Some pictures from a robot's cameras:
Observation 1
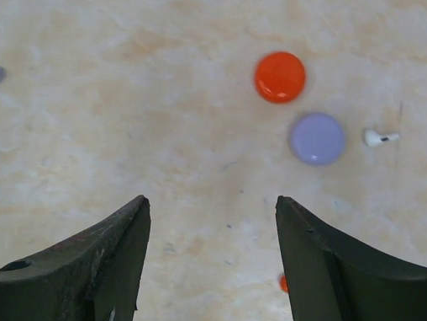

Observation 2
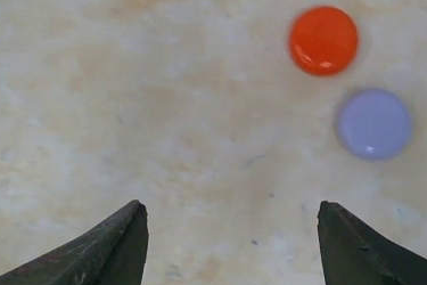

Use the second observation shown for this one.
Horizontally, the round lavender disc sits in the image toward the right.
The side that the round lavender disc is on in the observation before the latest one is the right.
